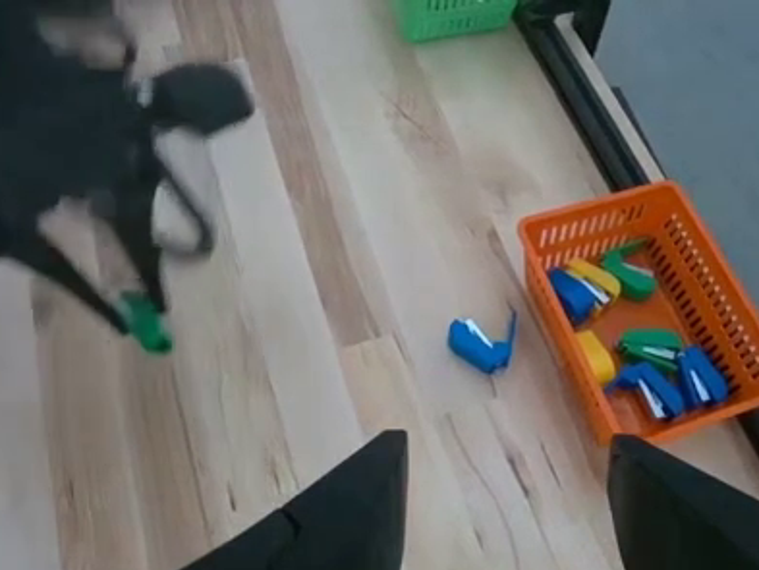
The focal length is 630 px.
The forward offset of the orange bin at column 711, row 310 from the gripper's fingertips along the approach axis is 280 millimetres.
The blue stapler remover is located 280 millimetres from the end effector's fingertips.
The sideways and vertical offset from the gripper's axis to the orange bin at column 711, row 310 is 152 millimetres to the right and 58 millimetres down.
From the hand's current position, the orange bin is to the right.
